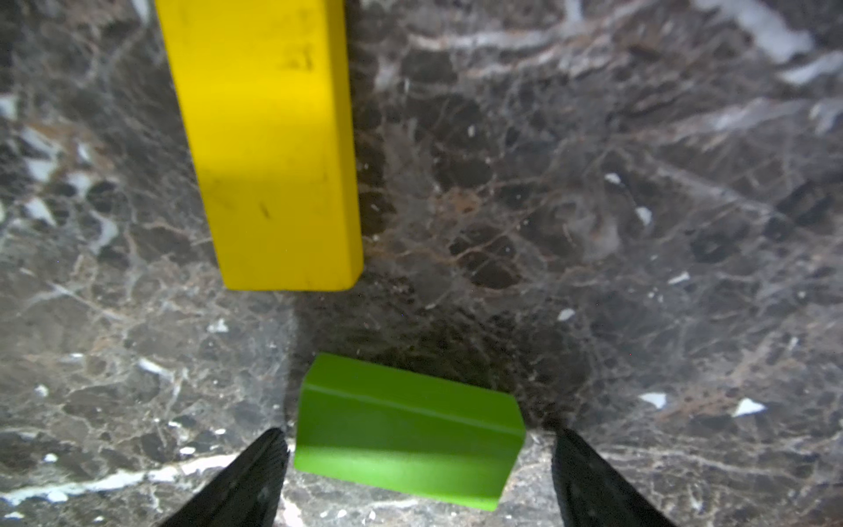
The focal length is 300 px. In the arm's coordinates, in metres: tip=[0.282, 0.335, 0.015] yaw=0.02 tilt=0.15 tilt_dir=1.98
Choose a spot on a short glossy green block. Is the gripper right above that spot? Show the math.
Short glossy green block: pixel (406, 437)
Spot straight below the gripper: (419, 437)
Offset right in the picture ≈ -0.003 m
Offset up in the picture ≈ 0.015 m
Picture right, in the arm's axes = (cos(yaw), sin(yaw)) = (cos(0.02), sin(0.02)) = (1.000, 0.020)
Picture up, in the arm's axes = (-sin(yaw), cos(yaw)) = (-0.020, 1.000)
Move = offset right × picture right + offset up × picture up = -0.003 × (1.000, 0.020) + 0.015 × (-0.020, 1.000) = (-0.003, 0.015) m
Target = tip + move = (0.282, 0.335) + (-0.003, 0.015) = (0.279, 0.350) m
Distance to move = √((-0.003)² + 0.015²) = 0.015 m
Lined up (within 0.02 m)? 0.015 < 0.02, so yes
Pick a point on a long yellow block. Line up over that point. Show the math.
Long yellow block: pixel (268, 146)
Spot straight below the gripper: (419, 437)
Offset right in the picture ≈ -0.028 m
Offset up in the picture ≈ 0.081 m
Picture right, in the arm's axes = (cos(yaw), sin(yaw)) = (cos(0.02), sin(0.02)) = (1.000, 0.020)
Picture up, in the arm's axes = (-sin(yaw), cos(yaw)) = (-0.020, 1.000)
Move = offset right × picture right + offset up × picture up = -0.028 × (1.000, 0.020) + 0.081 × (-0.020, 1.000) = (-0.030, 0.080) m
Target = tip + move = (0.282, 0.335) + (-0.030, 0.080) = (0.252, 0.415) m
Distance to move = √((-0.030)² + 0.080²) = 0.085 m
Lined up already (within 0.02 m)? 0.085 ≥ 0.02, so no
